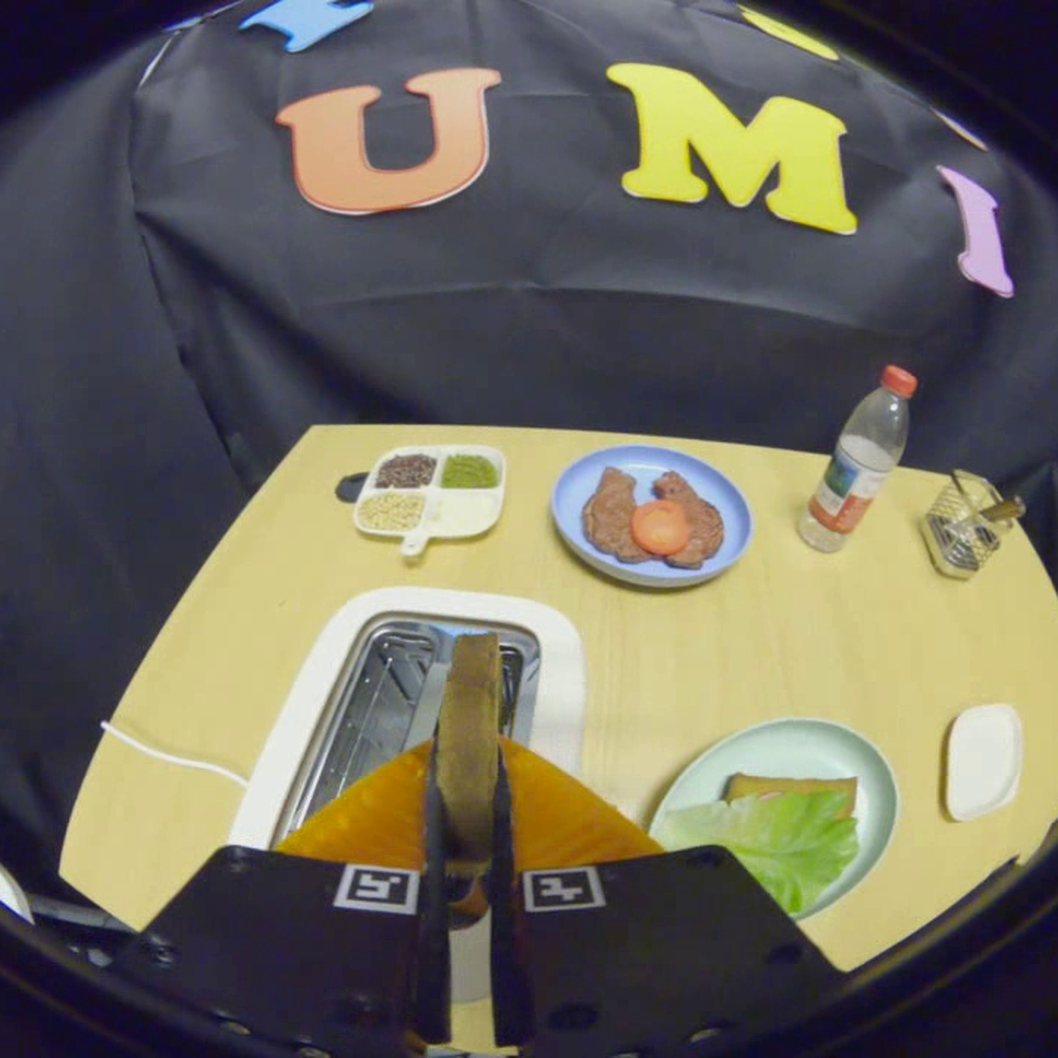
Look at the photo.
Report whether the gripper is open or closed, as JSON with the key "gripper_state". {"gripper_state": "closed"}
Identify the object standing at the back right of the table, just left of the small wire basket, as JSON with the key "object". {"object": "plastic bottle with a red cap"}
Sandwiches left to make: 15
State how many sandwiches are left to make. There are 15 sandwiches left to make.
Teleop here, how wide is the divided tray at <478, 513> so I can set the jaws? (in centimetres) Width-wise, the divided tray at <478, 513> comes in at 15.6 cm.
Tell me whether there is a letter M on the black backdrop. Yes, there is a letter M on the backdrop.
